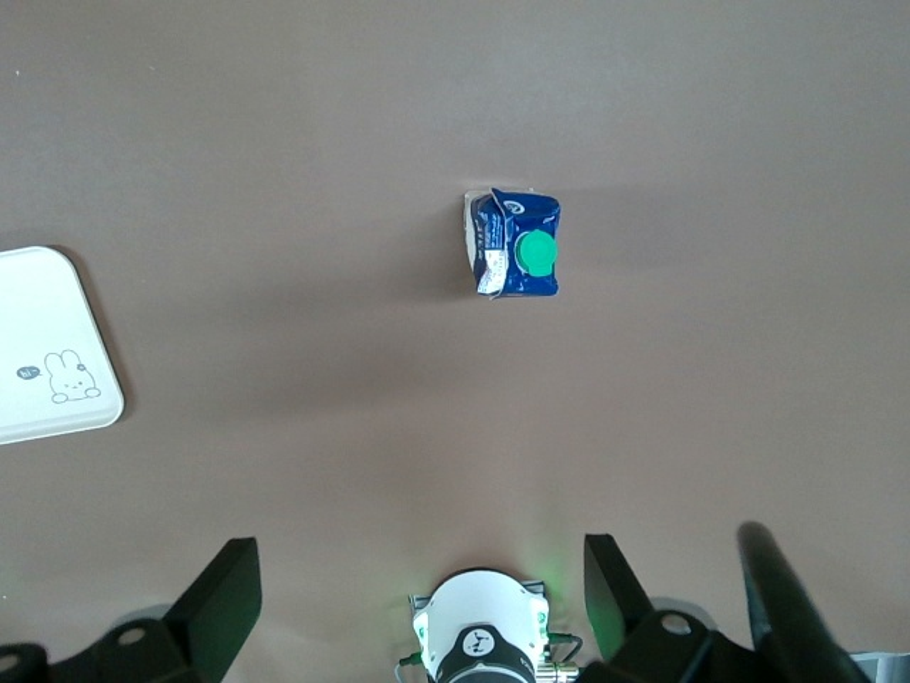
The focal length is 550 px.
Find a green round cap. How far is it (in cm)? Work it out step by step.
Location: (535, 248)
Opposite edges: (536, 229), (536, 276)
Apparent size = 276 - 229 = 47 px
Actual size: about 3.6 cm
Distance from the camera = focal length * actual size / apparent size = 550 * 3.6 / 47 = 42.1 cm
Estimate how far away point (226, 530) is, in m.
0.72
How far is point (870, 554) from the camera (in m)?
0.75
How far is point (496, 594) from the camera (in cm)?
71.7
